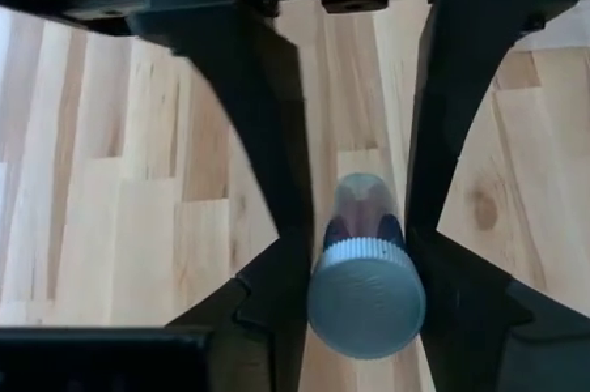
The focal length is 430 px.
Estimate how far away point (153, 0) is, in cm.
8.9
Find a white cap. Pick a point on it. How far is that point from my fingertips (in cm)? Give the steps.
Where the fingertips would meet: pixel (365, 245), depth ≈ 11.0 cm
White cap: pixel (365, 286), depth ≈ 8.6 cm
Forward = object depth - fingertip depth = 8.6 - 11.0 = -2.4 cm
Right of the fingertips ≈ -0.2 cm
Down from the fingertips ≈ 0.4 cm
Distance = sqrt(forward^2 + right^2 + down^2) = sqrt((-2.4)^2 + (-0.2)^2 + 0.4^2) = 2.4 cm
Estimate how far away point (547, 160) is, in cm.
33.7
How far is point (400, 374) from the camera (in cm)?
29.5
